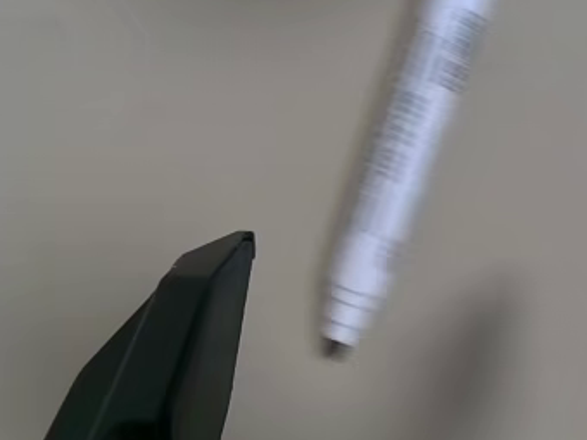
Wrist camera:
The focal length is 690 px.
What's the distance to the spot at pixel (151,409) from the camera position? About 7.6 centimetres from the camera.
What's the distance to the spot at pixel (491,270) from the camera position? About 16.1 centimetres from the camera.
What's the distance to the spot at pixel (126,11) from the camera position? About 19.2 centimetres from the camera.
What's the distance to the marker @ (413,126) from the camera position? About 16.3 centimetres from the camera.
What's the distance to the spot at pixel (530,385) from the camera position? About 15.9 centimetres from the camera.
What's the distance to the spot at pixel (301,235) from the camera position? About 17.8 centimetres from the camera.
